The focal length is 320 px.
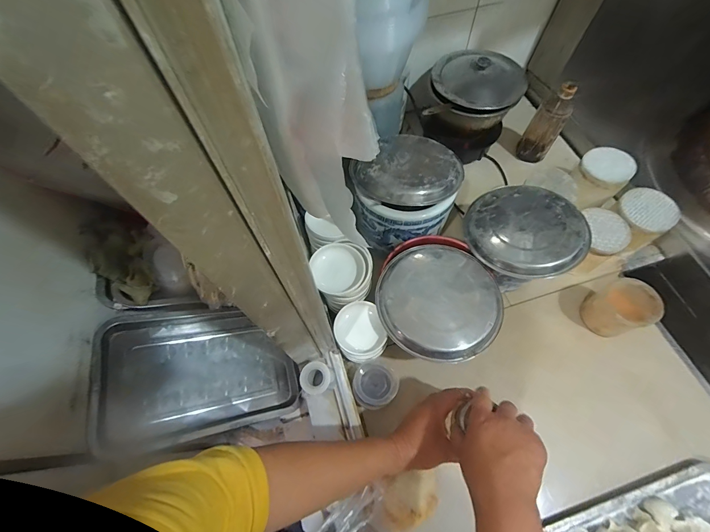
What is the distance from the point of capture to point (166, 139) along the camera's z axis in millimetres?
136

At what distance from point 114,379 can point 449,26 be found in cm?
96.1

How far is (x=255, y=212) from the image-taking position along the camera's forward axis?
195 millimetres

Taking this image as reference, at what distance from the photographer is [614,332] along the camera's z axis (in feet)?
1.887

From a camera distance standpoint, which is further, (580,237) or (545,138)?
(545,138)

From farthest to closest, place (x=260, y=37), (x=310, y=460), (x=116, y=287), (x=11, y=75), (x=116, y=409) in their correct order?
(x=116, y=287)
(x=116, y=409)
(x=310, y=460)
(x=260, y=37)
(x=11, y=75)

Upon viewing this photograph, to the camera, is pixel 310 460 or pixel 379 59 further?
pixel 379 59

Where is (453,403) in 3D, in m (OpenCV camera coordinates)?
(0.138, 0.193, 0.452)

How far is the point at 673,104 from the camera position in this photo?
0.904 m

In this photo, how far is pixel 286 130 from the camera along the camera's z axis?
0.686 feet

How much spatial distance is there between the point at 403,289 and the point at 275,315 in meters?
0.257

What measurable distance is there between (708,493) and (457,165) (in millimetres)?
653

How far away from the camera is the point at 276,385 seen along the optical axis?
22.77 inches

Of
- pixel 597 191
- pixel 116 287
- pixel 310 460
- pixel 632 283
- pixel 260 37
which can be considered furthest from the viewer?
pixel 597 191

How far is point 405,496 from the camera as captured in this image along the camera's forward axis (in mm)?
438

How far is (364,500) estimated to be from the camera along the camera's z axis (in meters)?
0.428

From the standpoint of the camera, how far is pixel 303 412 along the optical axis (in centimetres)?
56.1

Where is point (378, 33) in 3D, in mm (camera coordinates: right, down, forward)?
(35, -357, 494)

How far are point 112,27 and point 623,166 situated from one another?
862 mm

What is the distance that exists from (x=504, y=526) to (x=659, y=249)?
72.5 cm

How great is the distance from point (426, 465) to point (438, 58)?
86.6cm

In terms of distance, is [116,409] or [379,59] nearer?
[116,409]

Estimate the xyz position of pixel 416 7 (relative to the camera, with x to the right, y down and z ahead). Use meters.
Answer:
(0.092, -0.390, 0.486)
